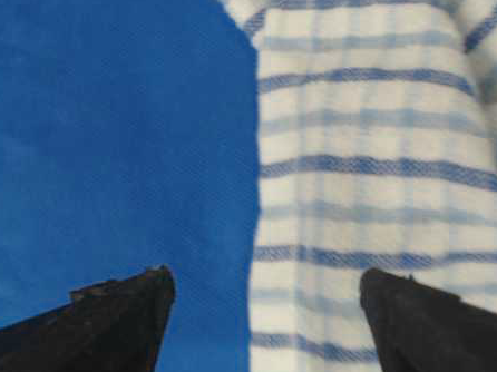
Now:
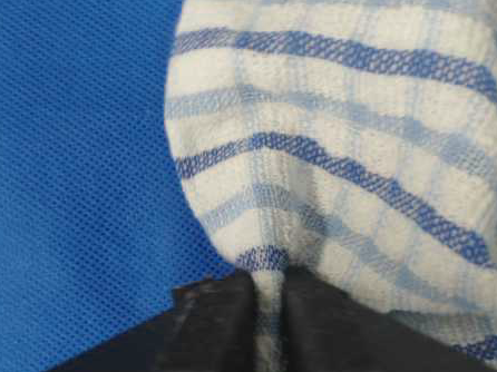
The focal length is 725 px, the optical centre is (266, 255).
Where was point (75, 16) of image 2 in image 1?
[173, 79]
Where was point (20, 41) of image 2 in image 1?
[134, 96]
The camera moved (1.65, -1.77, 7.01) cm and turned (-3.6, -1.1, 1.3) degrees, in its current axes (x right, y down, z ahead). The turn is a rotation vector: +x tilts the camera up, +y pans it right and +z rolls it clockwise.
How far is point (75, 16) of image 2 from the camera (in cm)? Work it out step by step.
Match in image 1: (173, 79)
Lens distortion: small
With the camera's turn undone = (173, 79) rotated by (3.6, 1.1, -1.3) degrees = (181, 32)
Disparity in x = 181 − 75 = 106 px
Pixels from centre = 181 − 266 = -85 px
Depth = (focal length × move right − pixels from centre × move ahead) / disparity = (725 × 1.65 − (-85) × 7.01) / 106 = (1196.25 − (-595.85)) / 106 = 1792.1 / 106 = 16.9 cm
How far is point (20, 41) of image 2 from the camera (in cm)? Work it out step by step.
Match in image 1: (134, 96)
Lens distortion: small
With the camera's turn undone = (134, 96) rotated by (3.6, 1.1, -1.3) degrees = (142, 51)
Disparity in x = 142 − 20 = 122 px
Pixels from centre = 142 − 266 = -124 px
Depth = (focal length × move right − pixels from centre × move ahead) / disparity = (725 × 1.65 − (-124) × 7.01) / 122 = (1196.25 − (-869.24)) / 122 = 2065.49 / 122 = 16.9 cm
